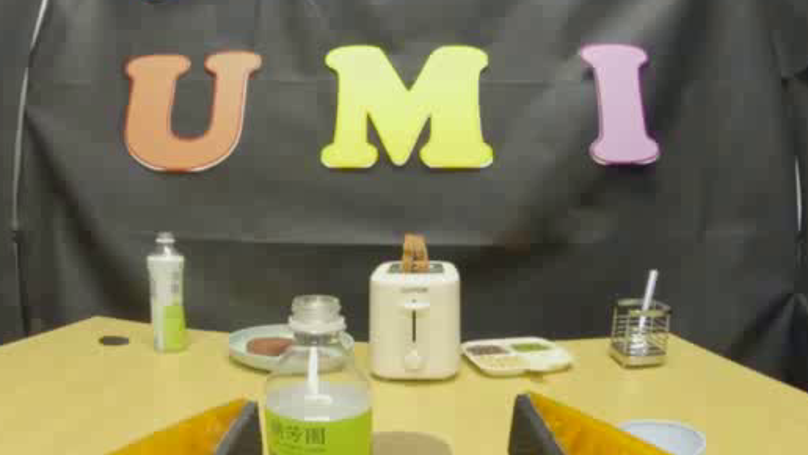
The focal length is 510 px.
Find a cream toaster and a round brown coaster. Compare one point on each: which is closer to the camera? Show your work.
Cream toaster: pixel (414, 319), depth ≈ 61.3 cm
Round brown coaster: pixel (411, 454), depth ≈ 39.4 cm
Comparison: 39.4 < 61.3
Closer to the camera: round brown coaster
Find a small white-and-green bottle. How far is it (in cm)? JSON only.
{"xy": [167, 295], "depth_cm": 69.8}
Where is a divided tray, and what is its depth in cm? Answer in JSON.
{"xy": [518, 355], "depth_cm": 68.7}
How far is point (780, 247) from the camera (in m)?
0.86
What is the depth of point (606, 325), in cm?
91.7
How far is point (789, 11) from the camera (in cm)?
80.8
